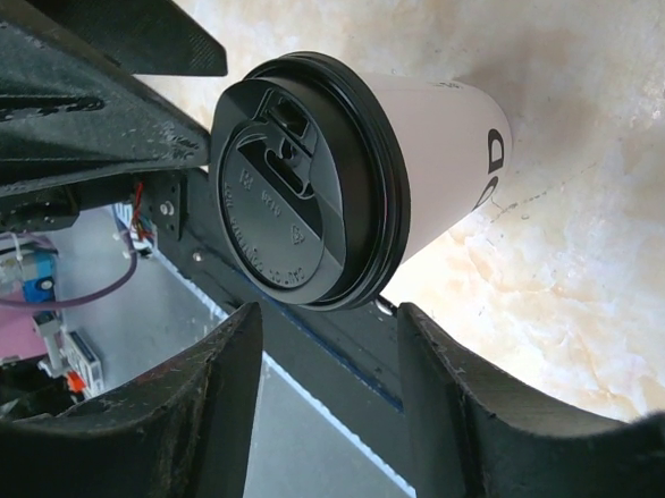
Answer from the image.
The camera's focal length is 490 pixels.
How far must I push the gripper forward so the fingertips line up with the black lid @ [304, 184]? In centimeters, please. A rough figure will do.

about 3 cm

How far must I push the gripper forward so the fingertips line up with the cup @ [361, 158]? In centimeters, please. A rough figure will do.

about 3 cm

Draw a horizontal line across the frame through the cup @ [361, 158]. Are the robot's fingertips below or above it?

below

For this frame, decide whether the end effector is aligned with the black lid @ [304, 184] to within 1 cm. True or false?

false

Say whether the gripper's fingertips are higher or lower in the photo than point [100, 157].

lower

